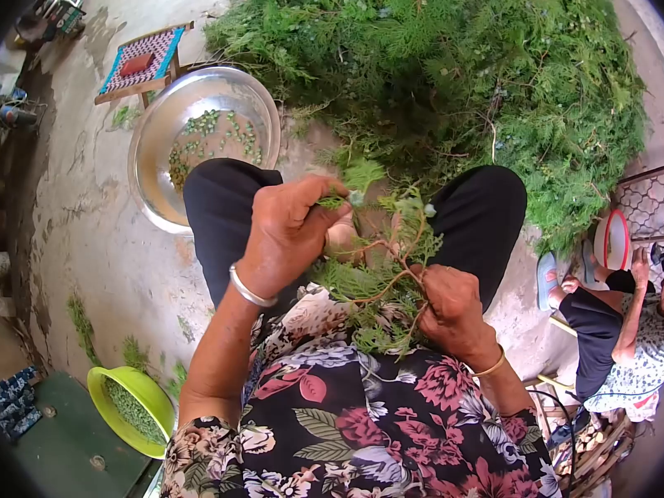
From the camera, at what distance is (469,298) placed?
0.22m

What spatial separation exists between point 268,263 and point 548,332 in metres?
1.21

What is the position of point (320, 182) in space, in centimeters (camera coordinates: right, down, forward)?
(-1.0, -5.3, 20.1)

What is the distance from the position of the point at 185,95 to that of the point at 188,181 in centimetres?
44.5

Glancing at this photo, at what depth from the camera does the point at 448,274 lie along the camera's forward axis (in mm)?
247

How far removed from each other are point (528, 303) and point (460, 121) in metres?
0.72

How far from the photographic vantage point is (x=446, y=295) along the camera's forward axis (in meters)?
0.22

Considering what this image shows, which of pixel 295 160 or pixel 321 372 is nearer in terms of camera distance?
pixel 321 372

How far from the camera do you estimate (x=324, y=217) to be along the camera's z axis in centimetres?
22.1

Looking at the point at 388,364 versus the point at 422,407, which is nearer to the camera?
the point at 422,407

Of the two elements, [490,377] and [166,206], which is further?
[166,206]

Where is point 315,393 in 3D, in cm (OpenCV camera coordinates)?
(-1.5, 12.8, 20.0)

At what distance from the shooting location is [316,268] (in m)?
0.23

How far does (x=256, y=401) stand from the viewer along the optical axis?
21.4 cm

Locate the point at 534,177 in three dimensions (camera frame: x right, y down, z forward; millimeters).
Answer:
(658, -227, 612)

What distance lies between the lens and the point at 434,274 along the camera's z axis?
0.24m

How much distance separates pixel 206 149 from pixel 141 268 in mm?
480

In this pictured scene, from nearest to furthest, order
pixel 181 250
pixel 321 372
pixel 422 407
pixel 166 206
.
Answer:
pixel 422 407 < pixel 321 372 < pixel 166 206 < pixel 181 250

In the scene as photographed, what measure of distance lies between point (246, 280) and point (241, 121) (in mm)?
656

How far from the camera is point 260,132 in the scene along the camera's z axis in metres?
0.69

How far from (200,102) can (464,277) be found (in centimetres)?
83.2

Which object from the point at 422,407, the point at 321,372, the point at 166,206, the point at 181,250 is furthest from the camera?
the point at 181,250

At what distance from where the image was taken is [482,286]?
377 mm
